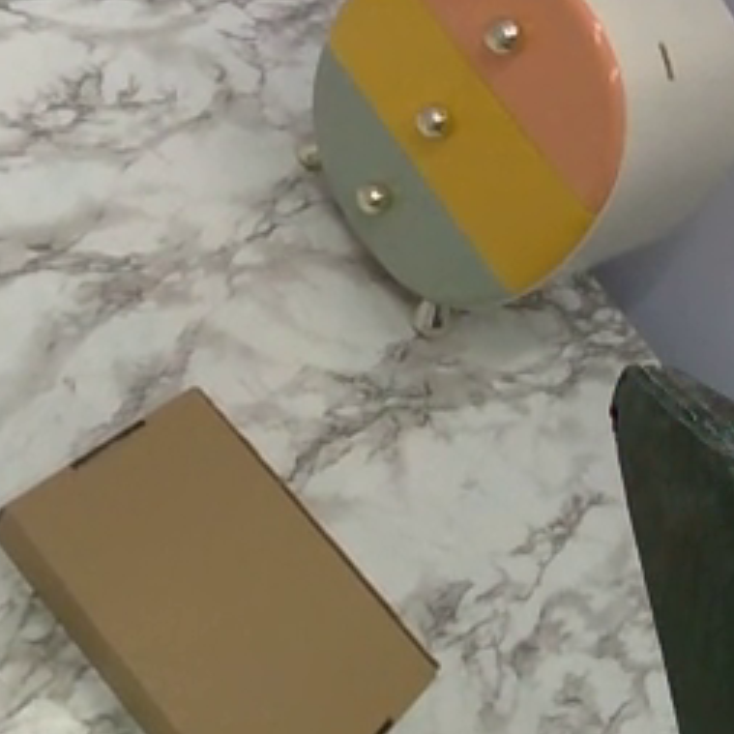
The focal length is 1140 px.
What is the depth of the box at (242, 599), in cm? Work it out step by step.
Physical size ~ 13.4 cm
Opposite edges: (120, 696), (326, 535)
Apparent size = sqrt((326 - 120)**2 + (696 - 535)**2) = 261 px
Distance = focal length * physical size / apparent size = 1140 * 13.4 / 261 = 58.5 cm
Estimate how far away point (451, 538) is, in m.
0.692
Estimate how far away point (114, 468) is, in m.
0.571
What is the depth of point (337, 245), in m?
0.799
